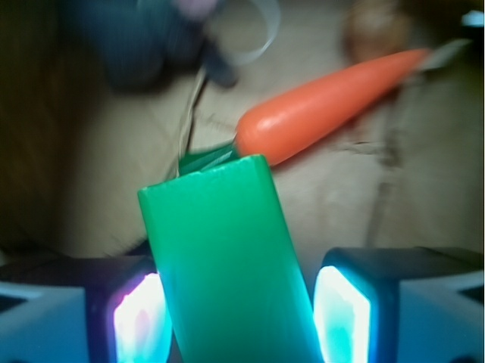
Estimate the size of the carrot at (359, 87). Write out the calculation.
True size ~ 10.1 cm
Edges: (237, 149), (427, 54)
Apparent size = sqrt((427 - 237)**2 + (149 - 54)**2) = 212 px
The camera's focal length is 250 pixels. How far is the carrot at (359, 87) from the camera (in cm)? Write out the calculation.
Depth = focal length * true size / apparent size = 250 * 10.1 / 212 = 11.9 cm
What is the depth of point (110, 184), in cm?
14.8
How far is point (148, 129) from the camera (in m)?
0.148
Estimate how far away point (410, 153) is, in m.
0.126
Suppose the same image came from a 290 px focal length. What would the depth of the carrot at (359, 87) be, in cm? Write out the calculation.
Depth = focal length * true size / apparent size = 290 * 10.1 / 212 = 13.8 cm
